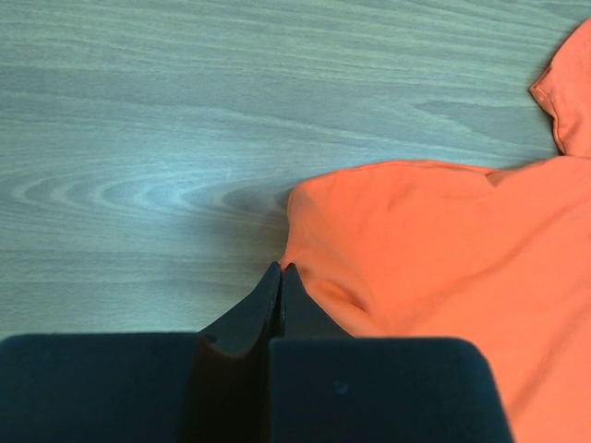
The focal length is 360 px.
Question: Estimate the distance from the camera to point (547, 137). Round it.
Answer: 12 inches

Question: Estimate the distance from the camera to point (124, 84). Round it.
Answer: 9 inches

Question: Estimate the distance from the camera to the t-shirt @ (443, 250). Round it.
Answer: 11 inches

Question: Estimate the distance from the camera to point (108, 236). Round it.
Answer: 9 inches

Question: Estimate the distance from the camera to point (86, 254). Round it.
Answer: 9 inches

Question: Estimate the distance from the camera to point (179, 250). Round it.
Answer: 10 inches

